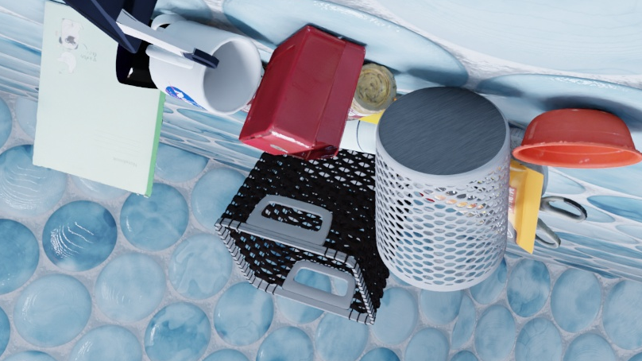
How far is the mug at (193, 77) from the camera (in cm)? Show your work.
Opposite edges: (146, 49), (259, 86)
Physical size: about 13.4 cm
Size in pixels = sqrt((259 - 146)^2 + (86 - 49)^2) = 119 px
Focal length: about 730 px
Distance from the camera = focal length * physical size / size in pixels = 730 * 13.4 / 119 = 82.2 cm
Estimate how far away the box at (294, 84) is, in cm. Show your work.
Opposite edges: (320, 28), (274, 155)
Physical size: about 14.8 cm
Size in pixels = sqrt((320 - 274)^2 + (155 - 28)^2) = 135 px
Distance from the camera = focal length * physical size / size in pixels = 730 * 14.8 / 135 = 80.0 cm
